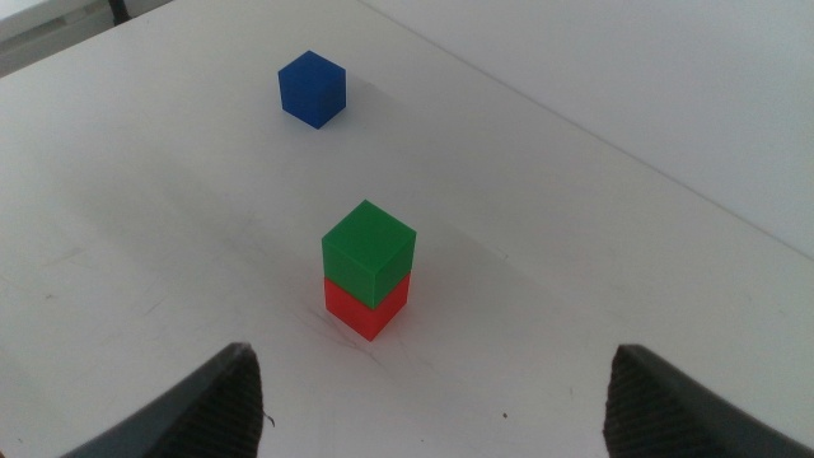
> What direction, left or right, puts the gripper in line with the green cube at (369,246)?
left
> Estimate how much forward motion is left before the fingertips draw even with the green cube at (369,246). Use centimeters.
27.5 centimeters
